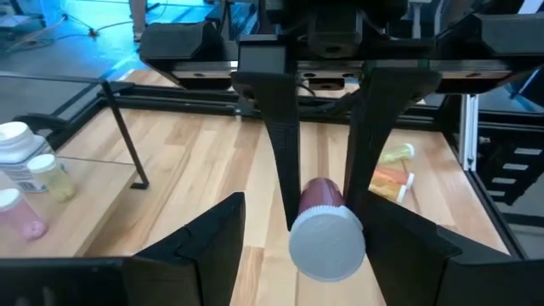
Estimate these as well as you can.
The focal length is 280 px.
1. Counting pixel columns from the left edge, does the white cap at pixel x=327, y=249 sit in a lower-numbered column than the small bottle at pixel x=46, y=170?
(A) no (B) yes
(A)
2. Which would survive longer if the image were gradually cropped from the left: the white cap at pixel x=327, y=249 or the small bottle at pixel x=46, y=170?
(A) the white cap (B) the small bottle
(A)
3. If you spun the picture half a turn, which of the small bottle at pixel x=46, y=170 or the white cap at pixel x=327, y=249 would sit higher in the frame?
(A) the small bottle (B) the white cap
(B)
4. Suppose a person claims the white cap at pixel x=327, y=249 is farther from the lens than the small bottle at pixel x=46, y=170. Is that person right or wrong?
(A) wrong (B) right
(A)
